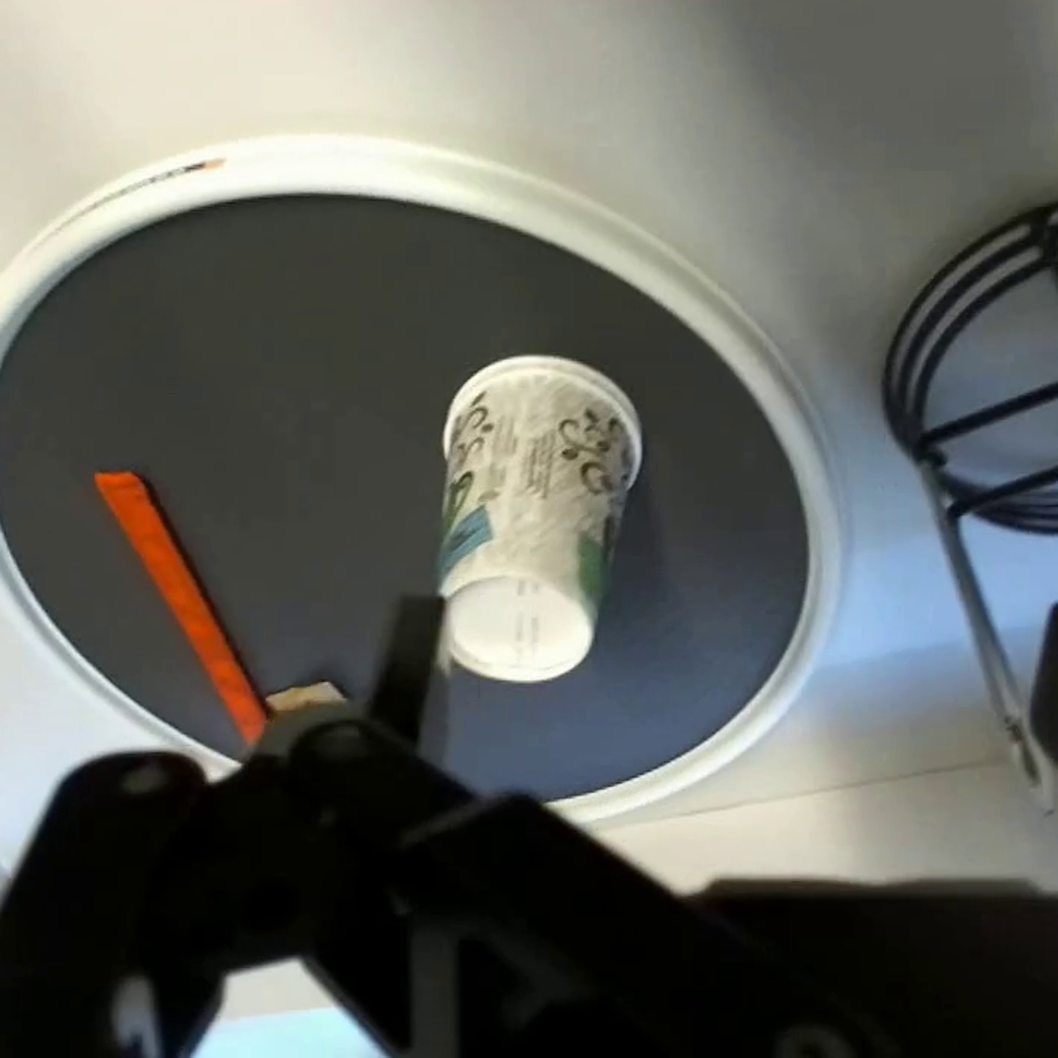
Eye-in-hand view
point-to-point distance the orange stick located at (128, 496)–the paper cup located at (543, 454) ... 24 cm
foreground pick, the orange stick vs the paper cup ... the paper cup
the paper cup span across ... 7 cm
